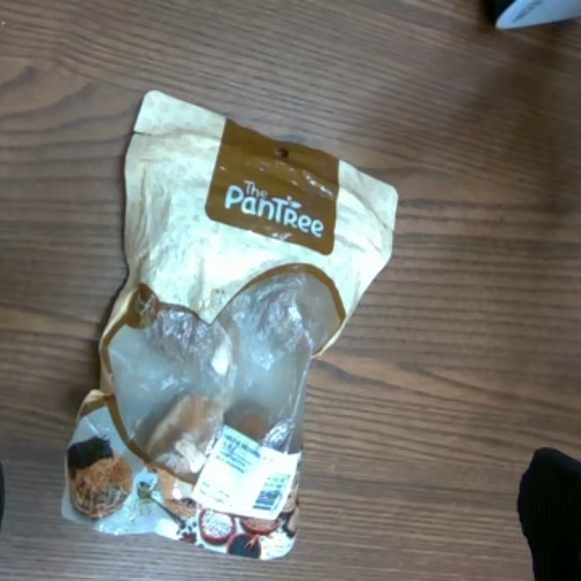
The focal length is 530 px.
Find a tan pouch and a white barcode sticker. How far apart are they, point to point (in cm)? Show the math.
Tan pouch: at (259, 225), depth ≈ 26.1 cm
White barcode sticker: at (247, 475), depth ≈ 26.6 cm
Offset across the image ≈ 12.6 cm
Depth offset = 26.6 - 26.1 = 0.5 cm
Total distance = sqrt(offset across the image^2 + depth offset^2) = sqrt(12.6^2 + 0.5^2) = 12.6 cm
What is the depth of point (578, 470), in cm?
8.1
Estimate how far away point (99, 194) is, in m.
0.28
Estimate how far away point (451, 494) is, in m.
0.33
